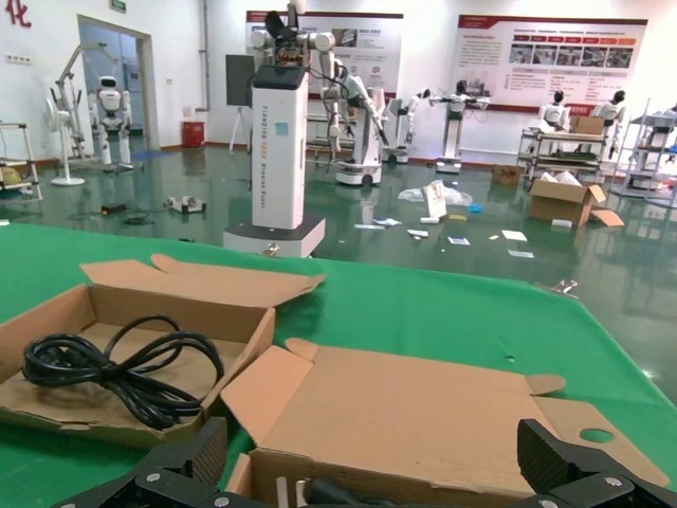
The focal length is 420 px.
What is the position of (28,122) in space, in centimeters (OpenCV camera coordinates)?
(-364.8, -156.5, 477.8)

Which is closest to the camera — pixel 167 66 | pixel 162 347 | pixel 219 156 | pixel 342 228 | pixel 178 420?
pixel 178 420

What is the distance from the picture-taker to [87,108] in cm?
543.8

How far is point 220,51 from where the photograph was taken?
22.383ft

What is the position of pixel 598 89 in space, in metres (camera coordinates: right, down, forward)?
(3.641, -2.362, 5.797)

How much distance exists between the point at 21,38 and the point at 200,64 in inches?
109.17

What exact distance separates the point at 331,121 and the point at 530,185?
275.6 cm

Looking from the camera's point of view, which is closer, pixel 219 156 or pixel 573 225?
pixel 573 225

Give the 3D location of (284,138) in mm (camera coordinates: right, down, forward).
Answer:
(-337, -702, 2458)

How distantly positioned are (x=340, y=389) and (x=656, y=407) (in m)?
0.345

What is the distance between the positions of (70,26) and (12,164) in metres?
2.139

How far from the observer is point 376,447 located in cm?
31.3

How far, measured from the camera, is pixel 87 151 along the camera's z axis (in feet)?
18.245

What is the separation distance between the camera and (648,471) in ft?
1.137

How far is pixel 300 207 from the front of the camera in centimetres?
276.7

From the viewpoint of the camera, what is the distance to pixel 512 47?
5881 millimetres

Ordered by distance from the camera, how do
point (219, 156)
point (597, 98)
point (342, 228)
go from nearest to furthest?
point (342, 228) → point (597, 98) → point (219, 156)

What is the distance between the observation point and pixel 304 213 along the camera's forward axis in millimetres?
3153

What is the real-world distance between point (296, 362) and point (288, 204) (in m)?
2.252

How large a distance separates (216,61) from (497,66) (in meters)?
4.480

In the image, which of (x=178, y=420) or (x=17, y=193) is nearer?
(x=178, y=420)

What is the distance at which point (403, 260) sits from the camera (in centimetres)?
300.9

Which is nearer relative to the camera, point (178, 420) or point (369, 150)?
point (178, 420)
